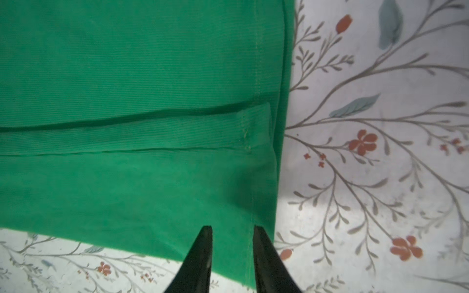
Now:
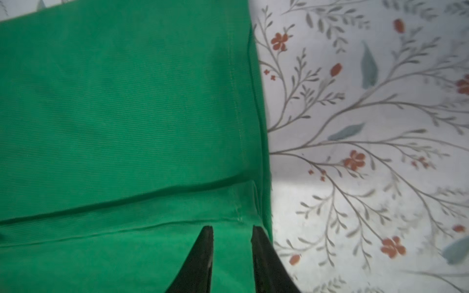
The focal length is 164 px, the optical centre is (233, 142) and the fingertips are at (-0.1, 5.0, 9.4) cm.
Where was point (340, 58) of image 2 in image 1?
[351, 7]
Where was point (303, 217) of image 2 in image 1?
[297, 208]
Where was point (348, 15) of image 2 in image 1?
out of view
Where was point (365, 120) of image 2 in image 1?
[380, 91]
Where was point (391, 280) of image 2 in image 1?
[401, 285]
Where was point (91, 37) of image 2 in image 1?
out of view
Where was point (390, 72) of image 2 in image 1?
[420, 23]
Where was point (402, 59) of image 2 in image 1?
[439, 4]
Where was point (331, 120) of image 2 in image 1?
[335, 91]
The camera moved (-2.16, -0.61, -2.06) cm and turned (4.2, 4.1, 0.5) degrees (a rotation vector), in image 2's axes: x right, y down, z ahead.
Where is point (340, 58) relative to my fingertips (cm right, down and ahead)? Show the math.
Match in image 1: (351, 7)
Lens distortion: small
Without the rotation = (351, 7) rotated by (-4.2, -4.1, -0.5) degrees = (327, 31)
Shift in y = 31 − 58 = -27 px
Pixels from centre = 31 − 142 = -111 px
Depth = (focal length × move down − pixels from centre × move ahead) ÷ shift = (164 × (-0.61) − (-111) × (-2.06)) ÷ (-27) = (-100.04 − 228.66) ÷ (-27) = -328.7 ÷ (-27) = 12.2 cm
Right of the camera ≈ 8.0 cm
Down from the camera ≈ -5.9 cm
Offset = (right, down, depth) − fingertips = (8.0, -5.9, 12.2) − (-0.1, 5.0, 9.4) = (8.1, -10.9, 2.8) cm
Between the fingers? no
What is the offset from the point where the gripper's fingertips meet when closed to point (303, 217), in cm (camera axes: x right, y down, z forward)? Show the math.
Match in image 1: (297, 208)
Lens distortion: small
Without the rotation = (297, 208) rotated by (-4.2, -4.1, -0.5) degrees = (286, 220)
Shift in x = 286 − 303 = -17 px
Pixels from centre = 286 − 233 = 53 px
Depth = (focal length × move right − pixels from centre × move ahead) ÷ shift = (164 × (-2.16) − 53 × (-2.06)) ÷ (-17) = (-354.24 − (-109.18)) ÷ (-17) = -245.06 ÷ (-17) = 14.4 cm
Right of the camera ≈ 6.2 cm
Down from the camera ≈ 6.1 cm
Offset = (right, down, depth) − fingertips = (6.2, 6.1, 14.4) − (-0.1, 5.0, 9.4) = (6.3, 1.1, 5.0) cm
Between the fingers? no
